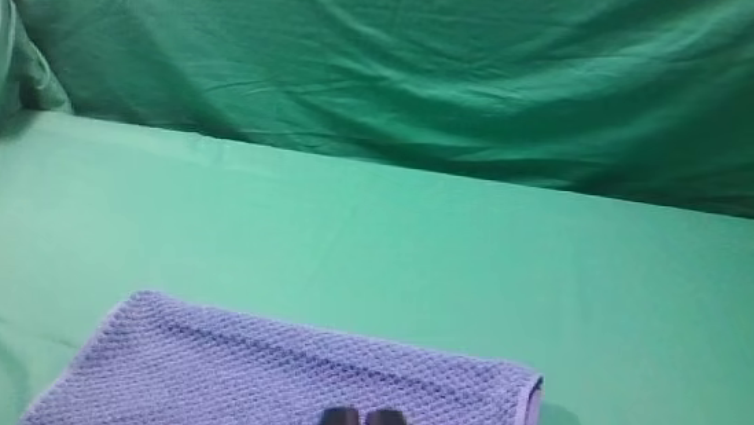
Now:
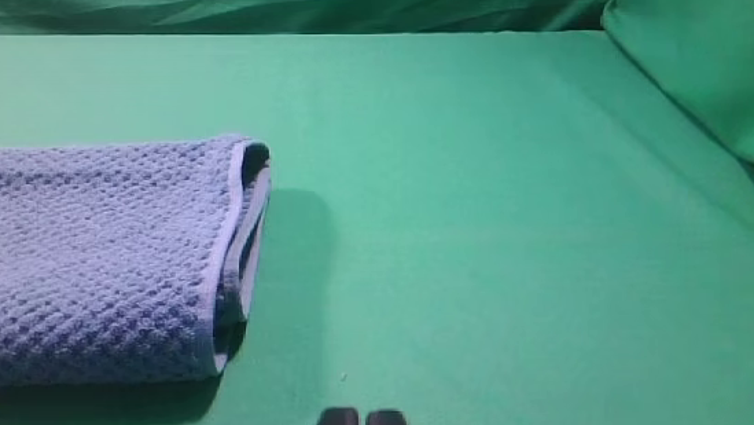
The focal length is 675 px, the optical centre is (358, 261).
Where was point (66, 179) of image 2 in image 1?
[395, 380]
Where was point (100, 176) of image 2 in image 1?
[419, 384]
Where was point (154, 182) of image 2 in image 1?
[456, 398]
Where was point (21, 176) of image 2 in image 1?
[365, 370]
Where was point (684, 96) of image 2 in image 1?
out of view
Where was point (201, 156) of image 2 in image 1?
[491, 378]
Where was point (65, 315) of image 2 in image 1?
out of view
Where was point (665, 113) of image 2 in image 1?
out of view
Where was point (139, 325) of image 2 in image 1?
out of view
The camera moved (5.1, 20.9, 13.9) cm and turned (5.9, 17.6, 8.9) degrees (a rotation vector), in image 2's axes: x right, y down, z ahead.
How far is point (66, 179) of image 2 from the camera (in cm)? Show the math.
In image 1: (395, 380)
Lens distortion: small
Corrected for the turn = (395, 380) rotated by (-5.9, -17.6, -8.9) degrees = (208, 467)
Parallax in y = 467 − 179 = 288 px
Pixels from centre = 467 − 261 = 206 px
Depth = (focal length × move down − pixels from centre × move ahead) ÷ parallax = (675 × 20.9 − 206 × 13.9) ÷ 288 = (14107.5 − 2863.4) ÷ 288 = 11244.1 ÷ 288 = 39.0 cm
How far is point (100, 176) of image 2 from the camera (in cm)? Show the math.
In image 1: (419, 384)
Lens distortion: small
Corrected for the turn = (419, 384) rotated by (-5.9, -17.6, -8.9) degrees = (234, 465)
Parallax in y = 465 − 176 = 289 px
Pixels from centre = 465 − 261 = 204 px
Depth = (focal length × move down − pixels from centre × move ahead) ÷ parallax = (675 × 20.9 − 204 × 13.9) ÷ 289 = (14107.5 − 2835.6) ÷ 289 = 11271.9 ÷ 289 = 39.0 cm
